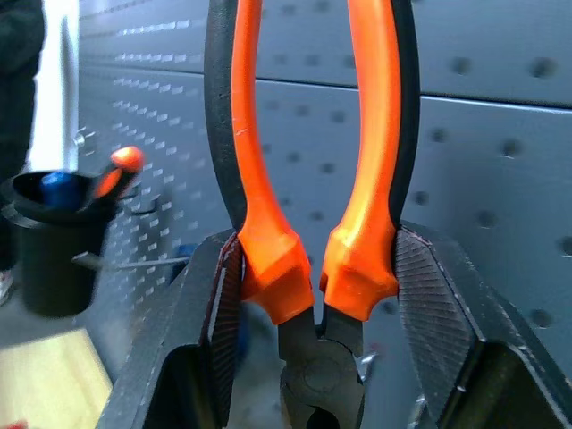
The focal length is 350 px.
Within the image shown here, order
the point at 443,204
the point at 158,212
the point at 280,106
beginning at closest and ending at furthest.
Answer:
the point at 443,204 → the point at 280,106 → the point at 158,212

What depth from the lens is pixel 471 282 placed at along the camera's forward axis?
67 millimetres

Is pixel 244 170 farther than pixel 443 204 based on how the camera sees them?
No

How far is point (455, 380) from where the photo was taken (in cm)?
6.4

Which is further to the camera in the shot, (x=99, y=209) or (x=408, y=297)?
(x=99, y=209)

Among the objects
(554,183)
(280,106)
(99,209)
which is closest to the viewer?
(554,183)

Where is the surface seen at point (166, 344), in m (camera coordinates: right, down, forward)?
(-0.020, 0.023, 0.061)

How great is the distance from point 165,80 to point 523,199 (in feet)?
0.946

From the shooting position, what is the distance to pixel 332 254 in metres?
0.089

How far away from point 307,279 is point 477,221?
84mm

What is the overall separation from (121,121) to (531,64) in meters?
0.388

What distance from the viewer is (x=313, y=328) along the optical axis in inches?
3.56

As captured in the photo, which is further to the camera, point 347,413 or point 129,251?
point 129,251

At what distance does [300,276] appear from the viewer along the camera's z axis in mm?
88

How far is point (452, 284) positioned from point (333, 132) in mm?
123

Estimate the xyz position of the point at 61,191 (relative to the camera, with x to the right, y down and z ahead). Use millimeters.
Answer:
(-168, -17, 267)

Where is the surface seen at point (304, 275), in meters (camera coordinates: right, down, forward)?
(0.006, 0.016, 0.089)

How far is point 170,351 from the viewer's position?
6.0 centimetres

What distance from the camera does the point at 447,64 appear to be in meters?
0.137

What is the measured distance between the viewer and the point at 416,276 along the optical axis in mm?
80

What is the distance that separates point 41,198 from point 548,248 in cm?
32.4

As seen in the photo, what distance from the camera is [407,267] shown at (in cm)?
8.4

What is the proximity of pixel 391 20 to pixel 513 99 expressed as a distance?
0.246ft
